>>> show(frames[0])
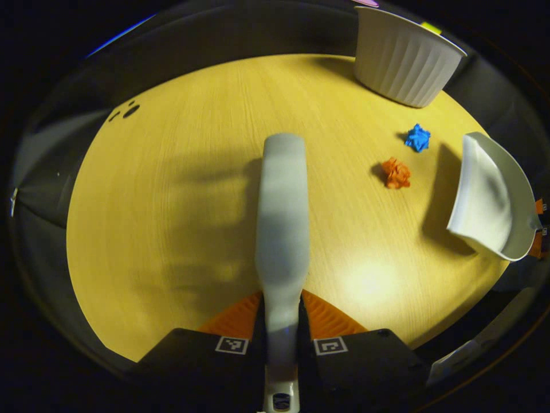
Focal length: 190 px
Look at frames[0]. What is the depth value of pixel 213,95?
roughly 27.3 cm

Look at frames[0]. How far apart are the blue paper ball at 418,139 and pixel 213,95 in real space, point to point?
roughly 35.2 cm

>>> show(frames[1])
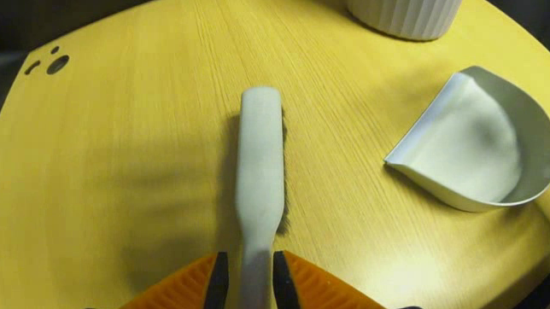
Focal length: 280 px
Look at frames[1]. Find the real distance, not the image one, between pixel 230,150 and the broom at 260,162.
roughly 7.7 cm

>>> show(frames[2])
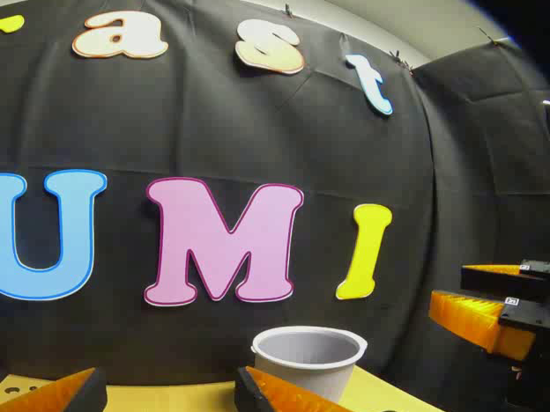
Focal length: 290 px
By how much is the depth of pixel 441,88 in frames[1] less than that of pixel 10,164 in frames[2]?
14.5 cm

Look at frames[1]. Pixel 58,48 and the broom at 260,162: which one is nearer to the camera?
the broom at 260,162

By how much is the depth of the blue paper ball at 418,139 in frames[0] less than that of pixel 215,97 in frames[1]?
10.6 cm

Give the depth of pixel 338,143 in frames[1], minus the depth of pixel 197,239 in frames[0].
7.7 cm

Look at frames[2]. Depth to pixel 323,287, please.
roughly 77.8 cm

